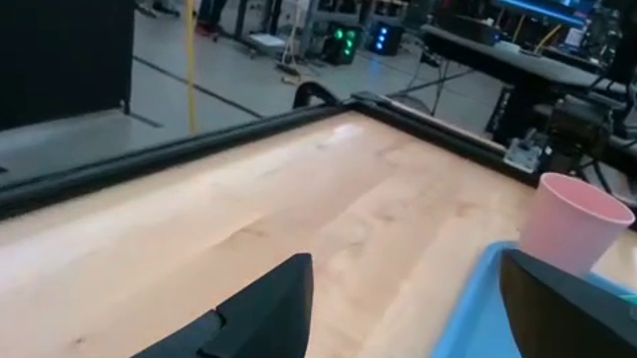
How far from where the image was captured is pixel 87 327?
0.259m

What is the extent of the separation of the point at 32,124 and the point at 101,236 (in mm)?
1933

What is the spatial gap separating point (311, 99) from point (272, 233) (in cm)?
40.0

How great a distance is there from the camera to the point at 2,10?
1.658 m

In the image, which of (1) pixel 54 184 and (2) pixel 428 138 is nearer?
(1) pixel 54 184

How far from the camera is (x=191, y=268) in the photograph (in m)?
0.323

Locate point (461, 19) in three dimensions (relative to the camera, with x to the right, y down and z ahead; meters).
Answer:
(0.406, -0.450, 1.196)

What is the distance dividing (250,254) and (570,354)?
0.994 ft

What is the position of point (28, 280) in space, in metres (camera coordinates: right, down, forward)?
(-0.173, 0.062, 0.276)

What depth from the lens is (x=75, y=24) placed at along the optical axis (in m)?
1.903

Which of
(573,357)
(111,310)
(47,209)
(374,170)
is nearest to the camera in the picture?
(573,357)

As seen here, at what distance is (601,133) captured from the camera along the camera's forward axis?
1.989 ft

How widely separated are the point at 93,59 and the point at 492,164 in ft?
6.308

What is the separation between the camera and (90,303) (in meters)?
0.273

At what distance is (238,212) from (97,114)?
2275 mm

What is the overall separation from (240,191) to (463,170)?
0.394m

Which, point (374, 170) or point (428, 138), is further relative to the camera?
point (428, 138)

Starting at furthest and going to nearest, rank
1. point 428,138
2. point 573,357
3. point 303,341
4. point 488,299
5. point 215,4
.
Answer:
point 215,4
point 428,138
point 488,299
point 303,341
point 573,357

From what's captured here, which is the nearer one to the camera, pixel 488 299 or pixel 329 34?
pixel 488 299

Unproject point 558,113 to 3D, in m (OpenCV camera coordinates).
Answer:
(0.372, -0.102, 0.638)

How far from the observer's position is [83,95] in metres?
2.087

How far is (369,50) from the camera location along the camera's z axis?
5.122m

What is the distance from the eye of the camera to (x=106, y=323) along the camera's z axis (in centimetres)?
26.4
